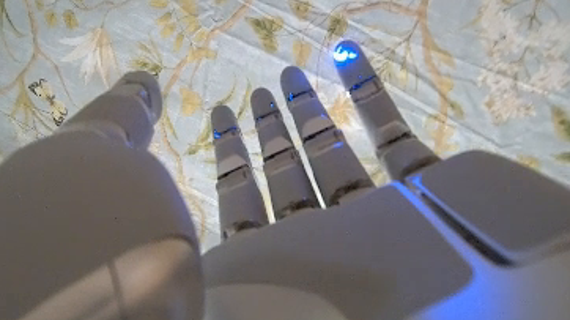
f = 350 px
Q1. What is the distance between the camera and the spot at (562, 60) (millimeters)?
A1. ~414 millimeters

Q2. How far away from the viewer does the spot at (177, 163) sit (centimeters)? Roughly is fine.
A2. ~57 centimeters

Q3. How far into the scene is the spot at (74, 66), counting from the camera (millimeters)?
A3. ~551 millimeters

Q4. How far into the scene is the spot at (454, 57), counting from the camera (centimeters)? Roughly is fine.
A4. ~43 centimeters

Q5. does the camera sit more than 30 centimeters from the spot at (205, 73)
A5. yes

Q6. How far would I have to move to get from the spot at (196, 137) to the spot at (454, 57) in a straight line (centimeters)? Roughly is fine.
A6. ~37 centimeters

